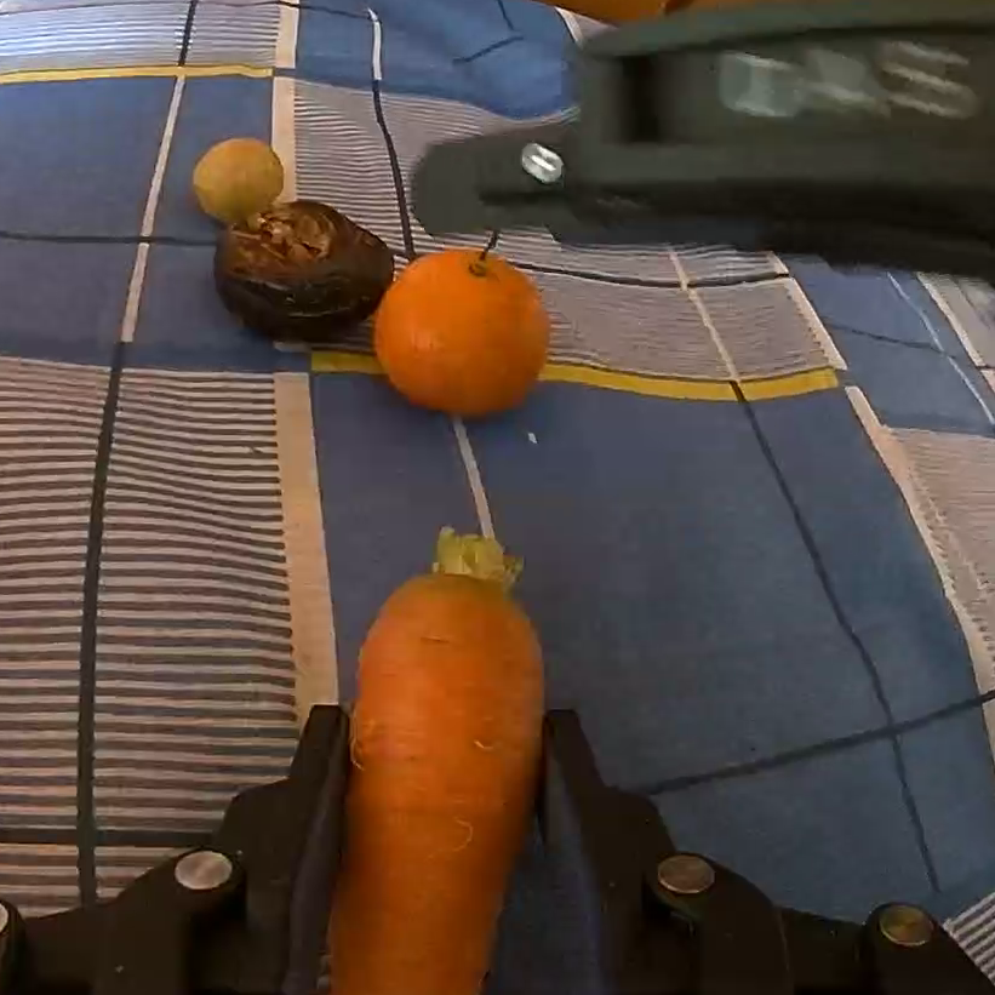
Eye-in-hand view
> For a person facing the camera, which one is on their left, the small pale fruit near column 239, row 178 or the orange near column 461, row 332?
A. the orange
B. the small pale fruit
A
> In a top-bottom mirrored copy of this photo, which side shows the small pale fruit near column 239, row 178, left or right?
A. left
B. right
A
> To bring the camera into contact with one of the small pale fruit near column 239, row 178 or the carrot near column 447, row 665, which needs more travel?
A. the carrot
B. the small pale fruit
B
